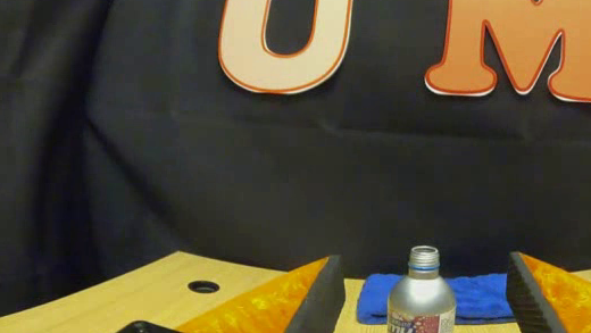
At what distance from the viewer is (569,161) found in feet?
1.509

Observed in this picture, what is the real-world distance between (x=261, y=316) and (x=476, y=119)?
0.491 metres

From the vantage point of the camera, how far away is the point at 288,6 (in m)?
0.570

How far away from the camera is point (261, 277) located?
23.73 inches

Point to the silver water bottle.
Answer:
(419, 322)

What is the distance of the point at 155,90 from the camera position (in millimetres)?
647

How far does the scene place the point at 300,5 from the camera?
1.842ft

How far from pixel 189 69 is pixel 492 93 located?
52.4cm

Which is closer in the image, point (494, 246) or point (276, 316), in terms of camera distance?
point (276, 316)

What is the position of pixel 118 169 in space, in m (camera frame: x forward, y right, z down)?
(0.675, -0.362, 0.024)

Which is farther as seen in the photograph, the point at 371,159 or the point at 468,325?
the point at 371,159

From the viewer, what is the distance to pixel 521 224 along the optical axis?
19.87 inches

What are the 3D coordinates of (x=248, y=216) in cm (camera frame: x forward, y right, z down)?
(62.3, -8.5, 9.8)

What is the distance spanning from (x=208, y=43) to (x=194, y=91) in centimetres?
10.0

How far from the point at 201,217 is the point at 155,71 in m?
0.315

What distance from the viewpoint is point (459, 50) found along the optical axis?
1.551ft

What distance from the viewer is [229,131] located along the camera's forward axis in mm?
606

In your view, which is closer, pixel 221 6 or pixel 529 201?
pixel 529 201
